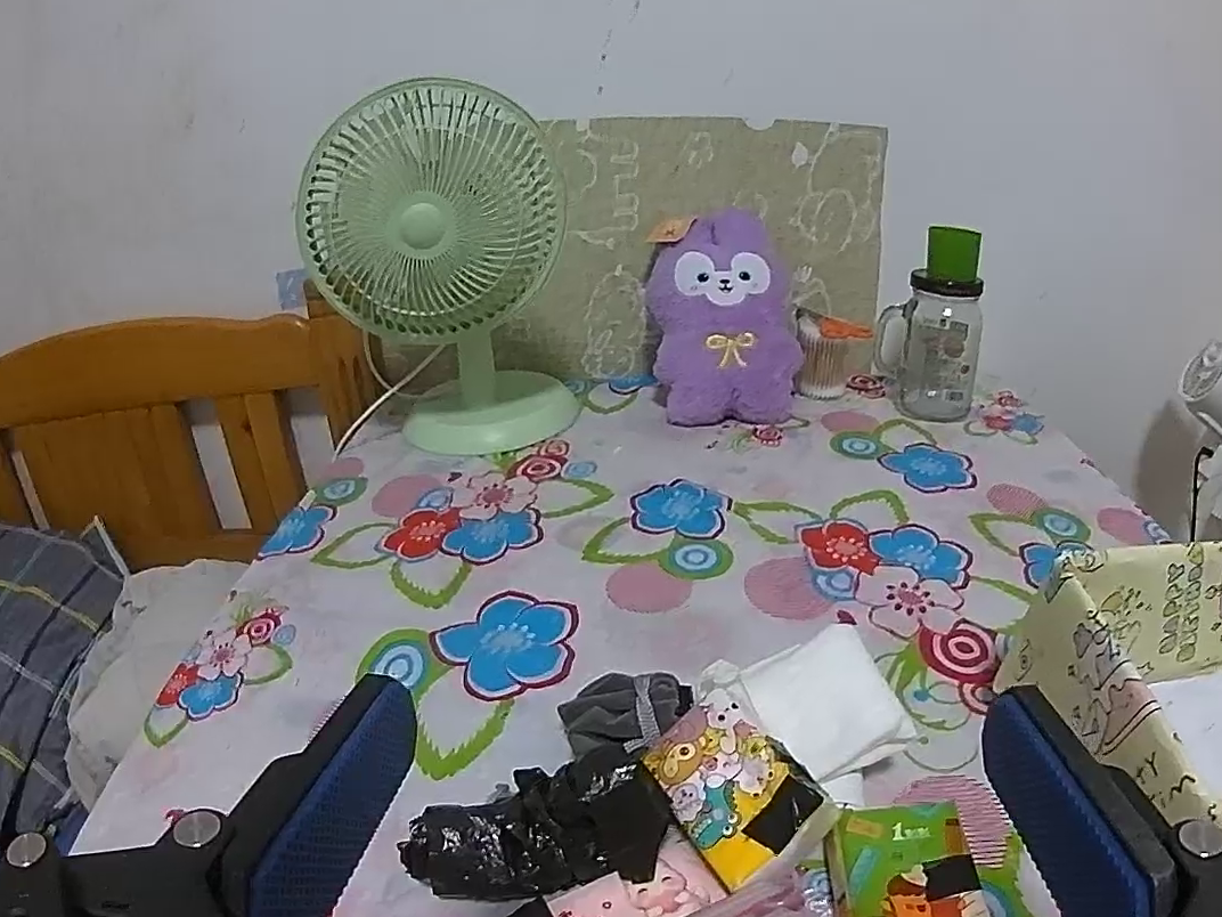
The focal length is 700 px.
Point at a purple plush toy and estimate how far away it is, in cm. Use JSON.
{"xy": [718, 290], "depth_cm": 63.5}
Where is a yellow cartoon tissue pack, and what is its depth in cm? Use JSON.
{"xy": [736, 789], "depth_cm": 25.4}
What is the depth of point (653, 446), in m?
0.610
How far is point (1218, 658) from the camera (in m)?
0.308
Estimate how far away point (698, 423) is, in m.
0.652
